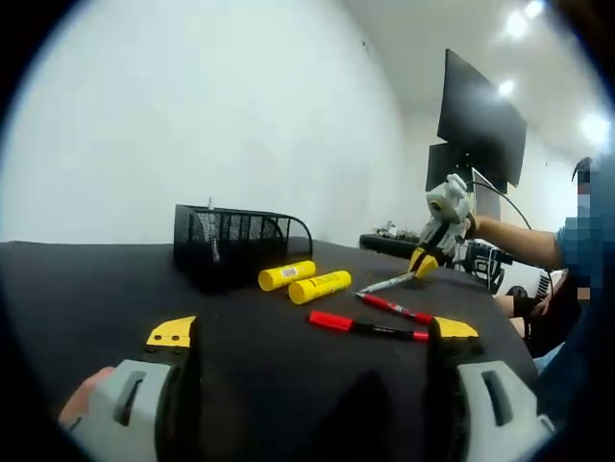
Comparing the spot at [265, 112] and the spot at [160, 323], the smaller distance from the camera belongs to the spot at [160, 323].
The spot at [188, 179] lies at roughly 43.2 centimetres from the camera.
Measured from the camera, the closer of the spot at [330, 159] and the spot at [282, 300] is the spot at [282, 300].
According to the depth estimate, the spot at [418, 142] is 200.2 centimetres from the camera.
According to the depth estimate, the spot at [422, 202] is 213.5 centimetres from the camera.
